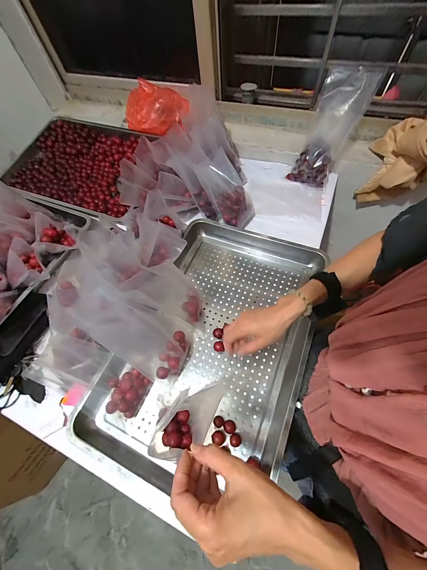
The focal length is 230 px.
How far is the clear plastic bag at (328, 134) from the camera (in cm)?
72.0
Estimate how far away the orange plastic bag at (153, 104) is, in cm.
81.8
